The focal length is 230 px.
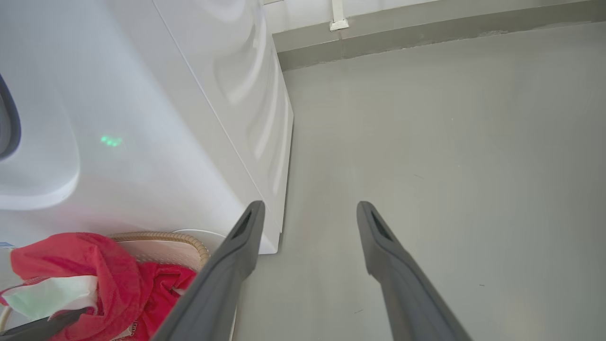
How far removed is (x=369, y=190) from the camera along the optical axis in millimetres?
451

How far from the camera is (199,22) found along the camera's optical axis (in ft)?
0.72

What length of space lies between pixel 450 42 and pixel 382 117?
42.9 cm

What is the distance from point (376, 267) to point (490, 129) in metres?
0.56

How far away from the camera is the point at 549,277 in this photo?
0.30 metres

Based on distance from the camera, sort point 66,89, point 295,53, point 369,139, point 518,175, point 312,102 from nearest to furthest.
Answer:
point 66,89 → point 518,175 → point 369,139 → point 312,102 → point 295,53

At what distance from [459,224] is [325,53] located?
671mm

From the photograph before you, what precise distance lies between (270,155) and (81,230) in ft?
1.04

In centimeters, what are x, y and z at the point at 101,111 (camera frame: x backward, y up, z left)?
(-17.9, 4.6, 15.6)

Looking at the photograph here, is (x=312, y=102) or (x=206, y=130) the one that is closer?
(x=206, y=130)

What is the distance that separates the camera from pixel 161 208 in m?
0.29

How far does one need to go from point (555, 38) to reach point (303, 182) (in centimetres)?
84.9

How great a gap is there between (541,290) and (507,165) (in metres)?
0.22

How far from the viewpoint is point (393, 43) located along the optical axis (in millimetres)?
768

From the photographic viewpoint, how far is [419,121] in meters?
0.54

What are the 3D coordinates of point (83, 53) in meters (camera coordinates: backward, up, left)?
(-0.145, 0.076, 0.140)

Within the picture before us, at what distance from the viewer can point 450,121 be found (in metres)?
0.52

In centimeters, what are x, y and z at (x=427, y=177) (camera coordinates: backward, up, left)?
(-43.9, -1.4, -24.0)

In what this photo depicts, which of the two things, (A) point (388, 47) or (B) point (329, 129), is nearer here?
(B) point (329, 129)

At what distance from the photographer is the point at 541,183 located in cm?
37.8

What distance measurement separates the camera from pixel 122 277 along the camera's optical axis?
0.977ft

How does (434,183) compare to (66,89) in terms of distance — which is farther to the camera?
(434,183)

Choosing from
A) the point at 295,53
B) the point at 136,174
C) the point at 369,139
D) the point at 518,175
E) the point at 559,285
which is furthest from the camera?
the point at 295,53
